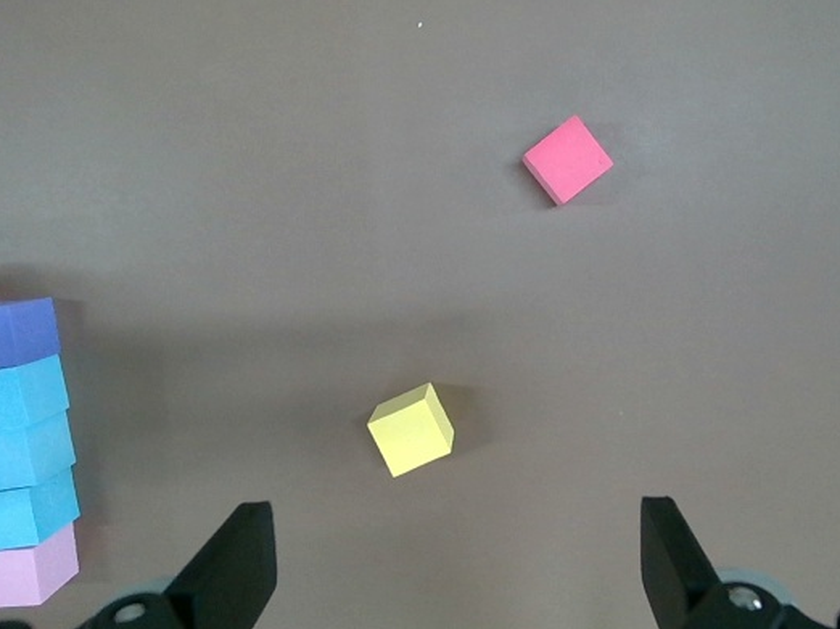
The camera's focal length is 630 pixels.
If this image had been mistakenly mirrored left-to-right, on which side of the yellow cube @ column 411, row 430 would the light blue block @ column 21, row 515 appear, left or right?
Right.

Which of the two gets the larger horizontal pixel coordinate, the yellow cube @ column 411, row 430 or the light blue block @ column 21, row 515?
The yellow cube.

